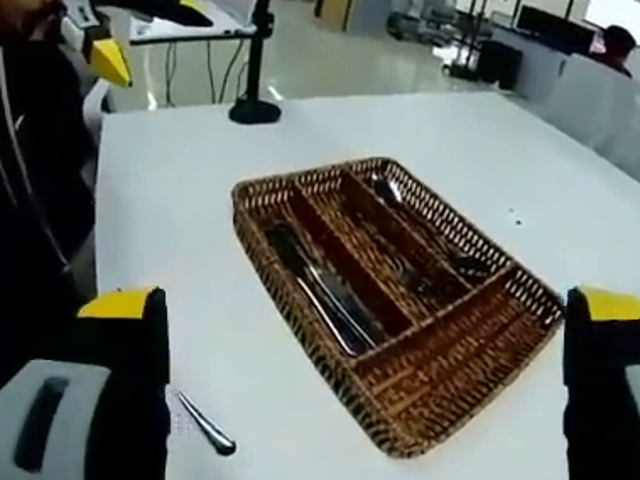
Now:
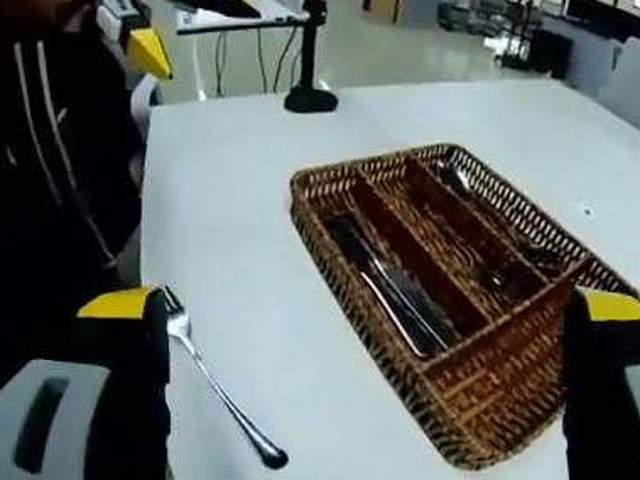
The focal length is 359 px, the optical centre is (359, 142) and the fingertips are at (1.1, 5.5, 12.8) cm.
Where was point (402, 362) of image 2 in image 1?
[333, 359]
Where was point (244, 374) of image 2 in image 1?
[192, 370]
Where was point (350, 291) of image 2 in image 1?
[285, 294]
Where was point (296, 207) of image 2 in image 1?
[236, 216]
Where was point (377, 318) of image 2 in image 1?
[309, 319]
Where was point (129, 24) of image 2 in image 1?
[91, 34]
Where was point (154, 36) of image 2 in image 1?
[115, 46]
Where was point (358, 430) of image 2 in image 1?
[297, 420]
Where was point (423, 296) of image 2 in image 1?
[354, 300]
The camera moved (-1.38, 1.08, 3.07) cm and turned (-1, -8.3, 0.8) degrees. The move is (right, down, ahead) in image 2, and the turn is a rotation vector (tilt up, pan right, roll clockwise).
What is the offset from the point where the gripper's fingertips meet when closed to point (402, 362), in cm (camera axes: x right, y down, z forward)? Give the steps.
Match in image 1: (333, 359)
Lens distortion: too large to triangulate
Depth: about 22.3 cm
Right of the camera: about 3.1 cm
Down from the camera: about 16.0 cm
Offset = (right, down, depth) - fingertips = (3.1, 16.0, 22.3) - (1.1, 5.5, 12.8) = (2.0, 10.5, 9.5) cm
Between the fingers? no
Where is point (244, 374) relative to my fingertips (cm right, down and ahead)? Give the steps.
Match in image 1: (192, 370)
Lens distortion: too large to triangulate
Depth: about 23.1 cm
Right of the camera: about -9.3 cm
Down from the camera: about 18.6 cm
Offset = (right, down, depth) - fingertips = (-9.3, 18.6, 23.1) - (1.1, 5.5, 12.8) = (-10.4, 13.1, 10.3) cm
Between the fingers? no
